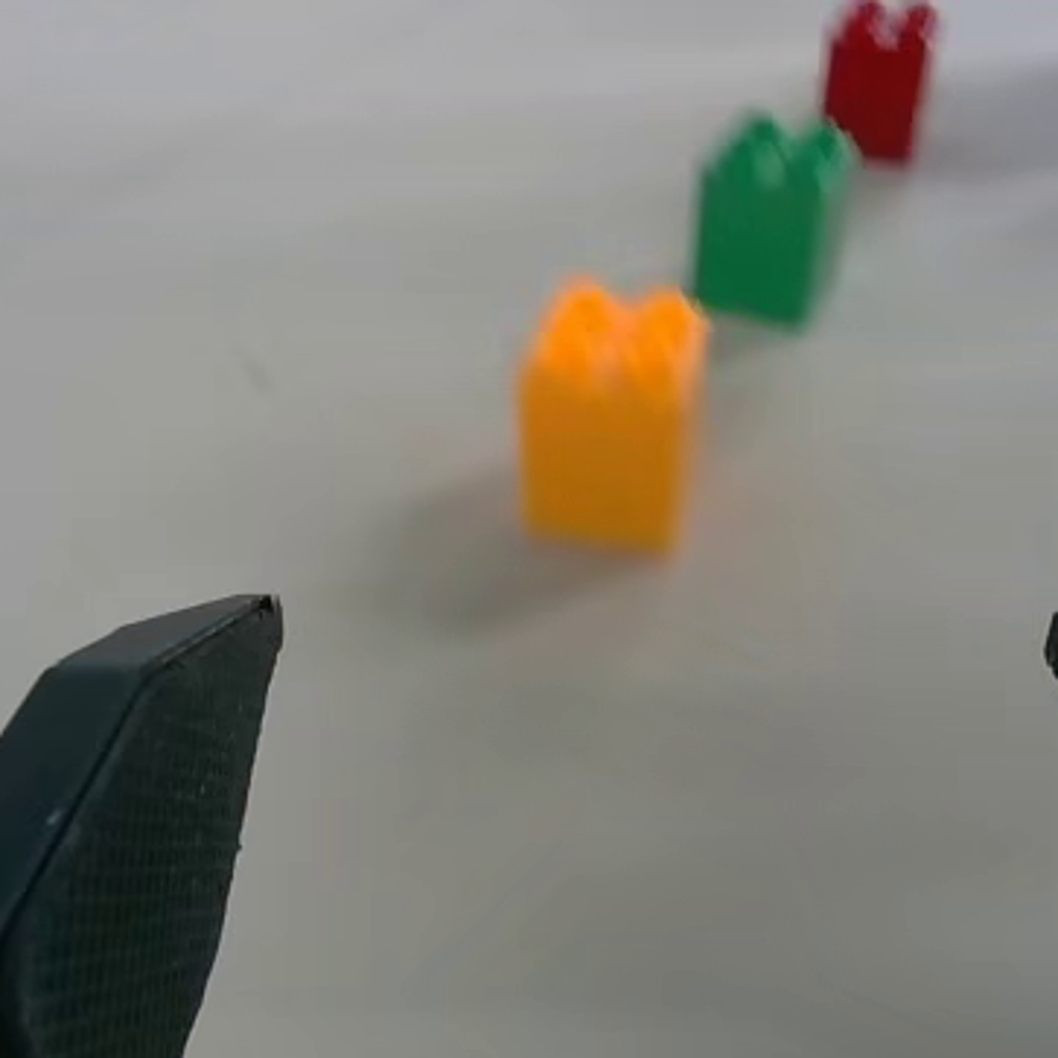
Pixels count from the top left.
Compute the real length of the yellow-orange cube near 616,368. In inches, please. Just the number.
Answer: 1.8
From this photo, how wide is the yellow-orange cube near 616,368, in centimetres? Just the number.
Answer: 3.2
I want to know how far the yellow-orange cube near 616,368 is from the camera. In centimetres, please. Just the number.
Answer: 20.2
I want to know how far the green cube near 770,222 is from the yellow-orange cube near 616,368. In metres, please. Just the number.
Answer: 0.094
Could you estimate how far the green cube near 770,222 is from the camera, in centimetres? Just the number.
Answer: 27.3
